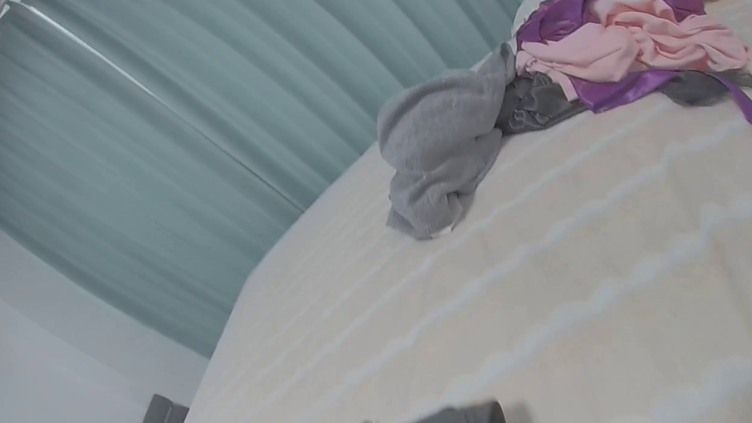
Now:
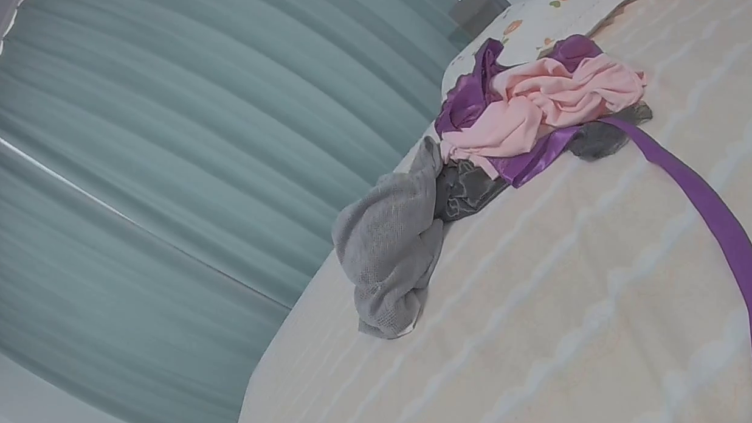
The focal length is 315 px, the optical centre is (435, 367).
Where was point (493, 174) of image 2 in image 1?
[571, 95]
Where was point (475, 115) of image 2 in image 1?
[566, 31]
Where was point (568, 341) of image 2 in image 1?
[648, 264]
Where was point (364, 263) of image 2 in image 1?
[411, 149]
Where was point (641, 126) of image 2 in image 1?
[744, 90]
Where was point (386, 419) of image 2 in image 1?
[404, 322]
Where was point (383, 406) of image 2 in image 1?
[402, 308]
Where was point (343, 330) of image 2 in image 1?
[363, 231]
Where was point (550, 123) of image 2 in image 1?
[645, 61]
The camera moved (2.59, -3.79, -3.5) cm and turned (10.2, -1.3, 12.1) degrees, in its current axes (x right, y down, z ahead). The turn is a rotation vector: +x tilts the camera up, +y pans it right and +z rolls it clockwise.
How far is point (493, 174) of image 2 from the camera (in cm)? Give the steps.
Same point in image 1: (571, 95)
Lens distortion: too large to triangulate
Estimated depth ~ 35.6 cm
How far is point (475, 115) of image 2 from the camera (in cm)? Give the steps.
Same point in image 1: (566, 31)
Lens distortion: too large to triangulate
Estimated depth ~ 32.2 cm
